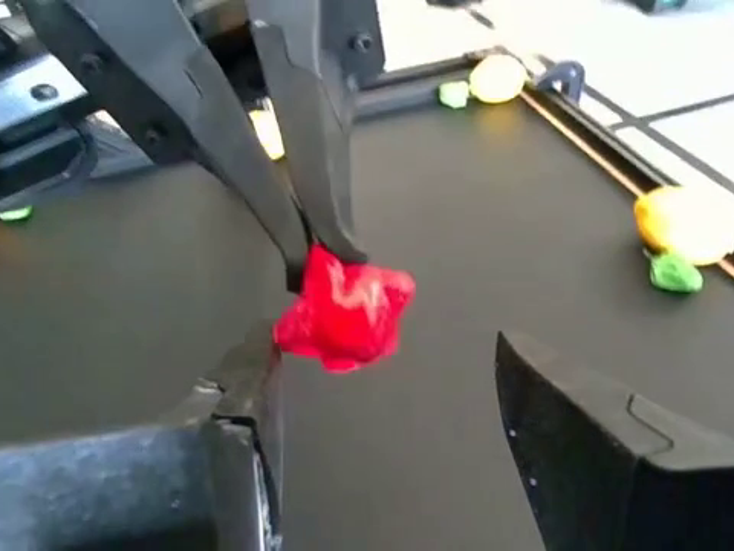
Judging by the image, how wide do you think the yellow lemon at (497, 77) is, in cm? 7cm
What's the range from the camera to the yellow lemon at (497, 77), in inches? 24in
